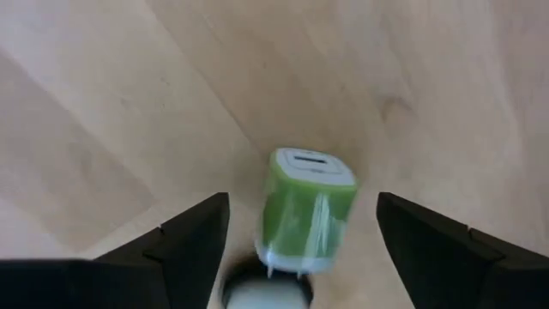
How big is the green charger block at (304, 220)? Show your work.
Real size ≈ 4.5 cm
Opposite edges: (296, 271), (317, 152)
Size in pixels = sqrt((317 - 296)^2 + (271 - 152)^2) = 121 px
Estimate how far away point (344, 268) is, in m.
0.145
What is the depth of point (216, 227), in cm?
9.0
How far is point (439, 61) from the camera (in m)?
0.103
